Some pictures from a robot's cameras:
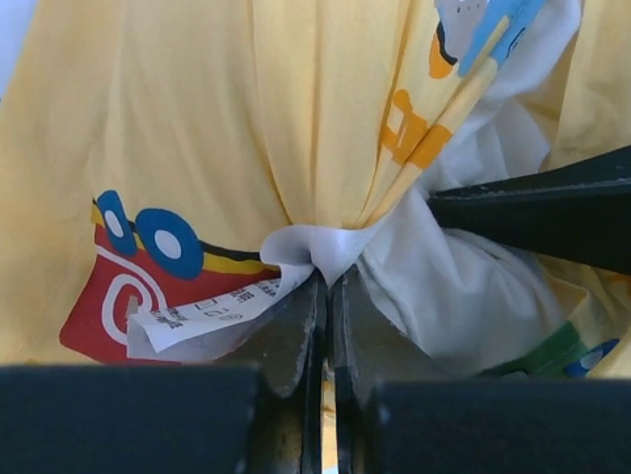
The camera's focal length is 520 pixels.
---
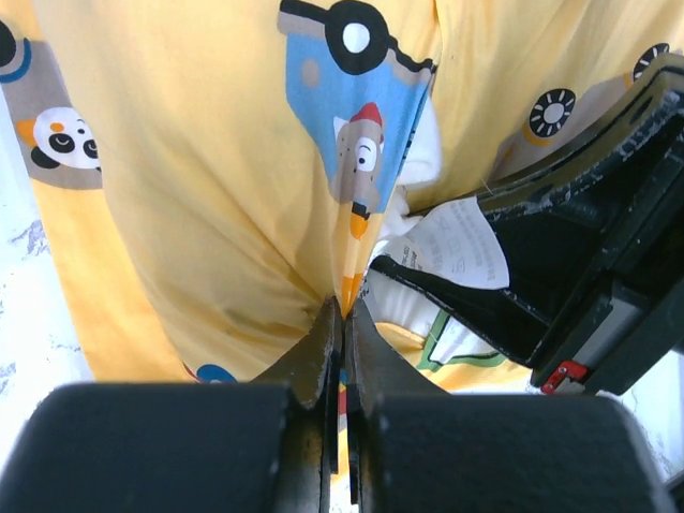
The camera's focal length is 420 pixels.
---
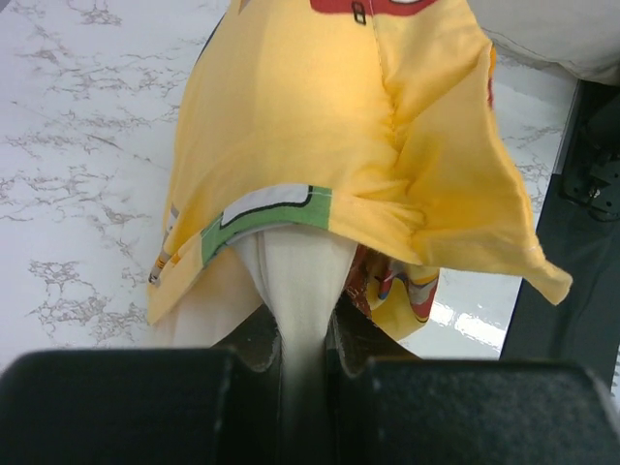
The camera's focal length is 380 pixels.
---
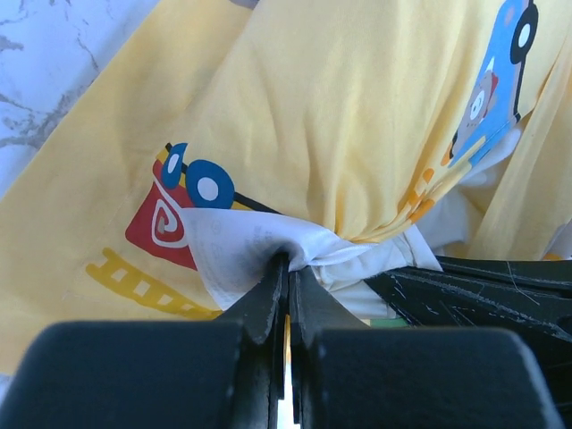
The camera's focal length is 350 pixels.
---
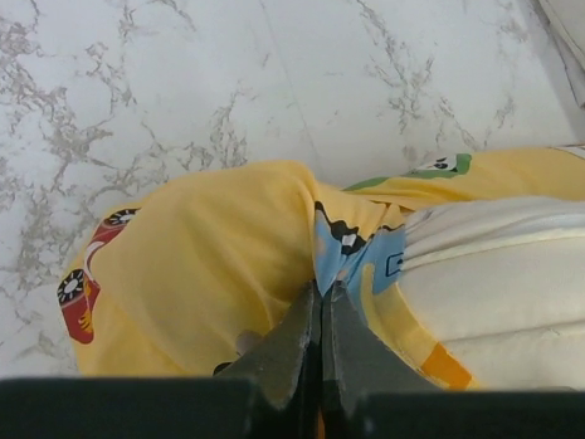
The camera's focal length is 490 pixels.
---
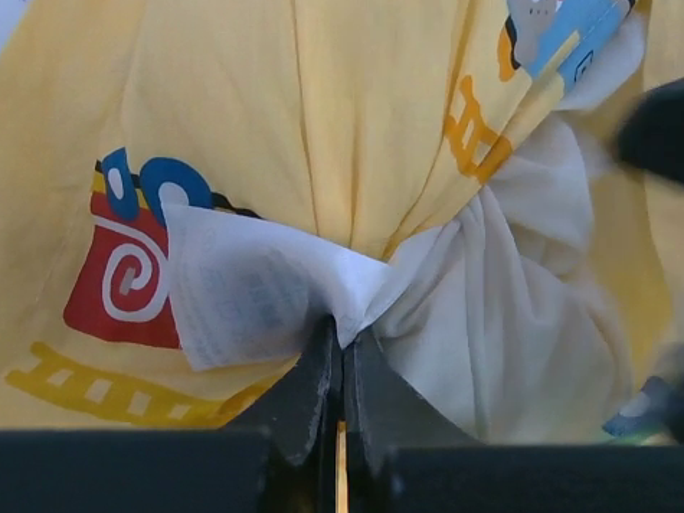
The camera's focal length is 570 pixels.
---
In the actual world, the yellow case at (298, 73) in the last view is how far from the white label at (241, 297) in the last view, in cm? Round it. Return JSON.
{"estimate_cm": 5}
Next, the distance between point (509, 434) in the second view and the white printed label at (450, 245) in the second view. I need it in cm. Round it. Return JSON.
{"estimate_cm": 11}
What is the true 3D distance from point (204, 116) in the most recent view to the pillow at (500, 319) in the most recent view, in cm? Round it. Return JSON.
{"estimate_cm": 9}
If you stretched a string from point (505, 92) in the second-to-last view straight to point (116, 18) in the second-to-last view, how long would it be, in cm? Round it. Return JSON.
{"estimate_cm": 33}
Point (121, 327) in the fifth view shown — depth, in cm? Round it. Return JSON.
{"estimate_cm": 16}
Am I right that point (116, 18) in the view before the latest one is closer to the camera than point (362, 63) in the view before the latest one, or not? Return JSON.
{"estimate": true}
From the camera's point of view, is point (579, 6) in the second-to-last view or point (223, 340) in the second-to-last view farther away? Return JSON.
{"estimate": "point (579, 6) in the second-to-last view"}
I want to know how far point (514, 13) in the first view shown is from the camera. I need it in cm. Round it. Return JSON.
{"estimate_cm": 13}
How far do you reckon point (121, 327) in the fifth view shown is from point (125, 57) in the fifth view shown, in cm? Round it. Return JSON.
{"estimate_cm": 21}
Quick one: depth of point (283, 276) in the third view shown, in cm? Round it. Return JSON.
{"estimate_cm": 10}
